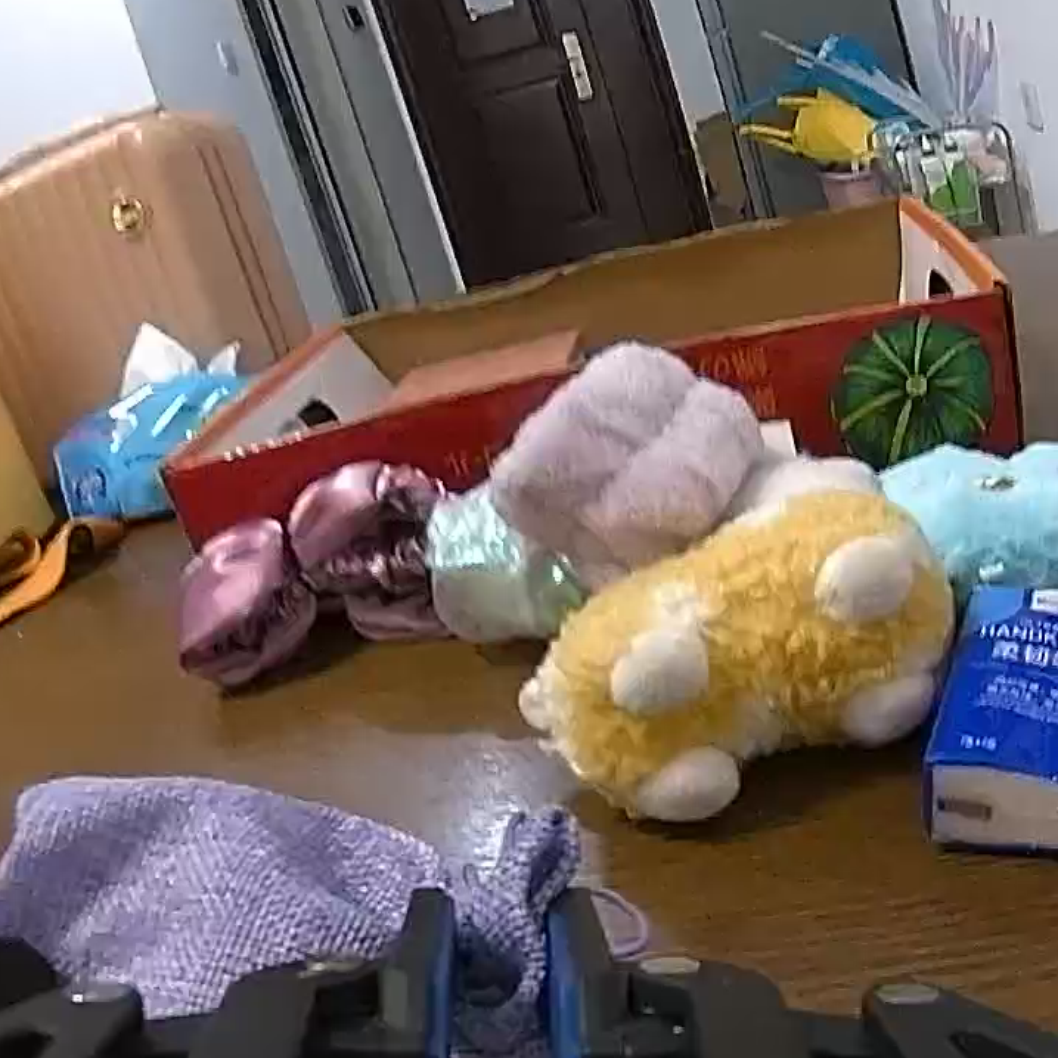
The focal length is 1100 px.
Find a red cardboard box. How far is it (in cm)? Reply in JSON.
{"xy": [778, 340], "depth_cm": 35.0}
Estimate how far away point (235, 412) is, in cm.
48.2
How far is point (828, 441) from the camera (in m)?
0.366
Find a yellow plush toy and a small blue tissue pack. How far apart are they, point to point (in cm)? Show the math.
Yellow plush toy: pixel (810, 620), depth ~ 23.8 cm
Small blue tissue pack: pixel (1049, 753), depth ~ 20.2 cm
Offset in the image plane ~ 5.0 cm
Depth offset = 23.8 - 20.2 = 3.6 cm
Distance = sqrt(offset in the image plane**2 + depth offset**2) = sqrt(5.0**2 + 3.6**2) = 6.2 cm
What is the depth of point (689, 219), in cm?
457.3
